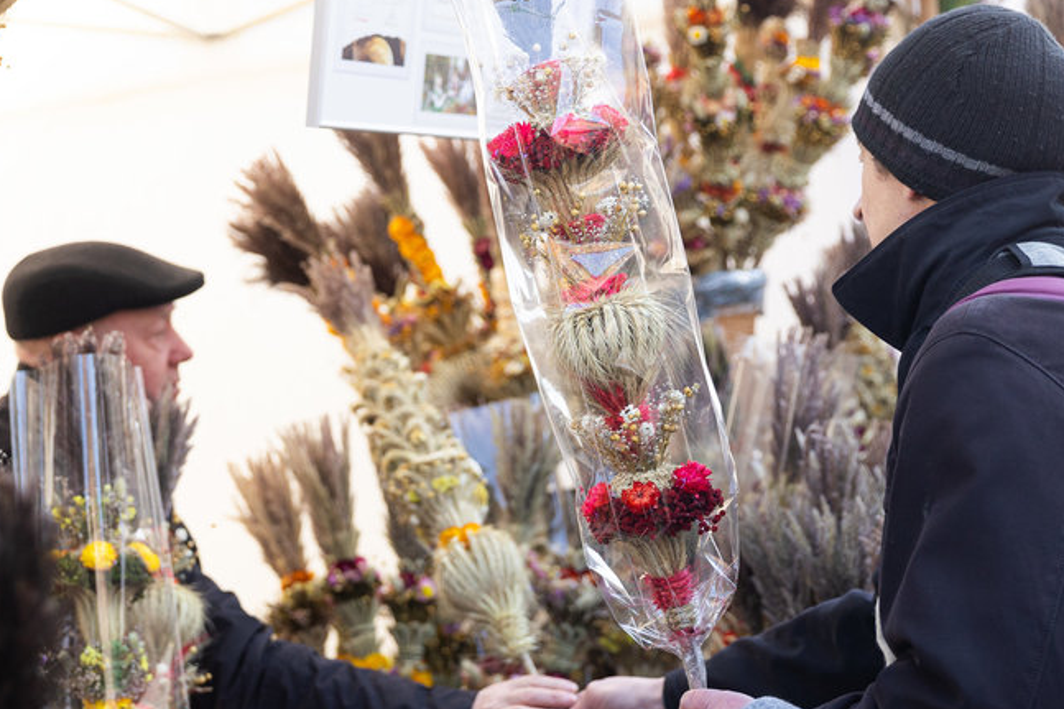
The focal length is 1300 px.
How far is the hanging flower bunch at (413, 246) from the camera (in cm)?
311.5
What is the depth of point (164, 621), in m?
1.64
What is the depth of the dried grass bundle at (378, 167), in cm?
315.6
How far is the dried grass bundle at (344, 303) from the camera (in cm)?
266.6
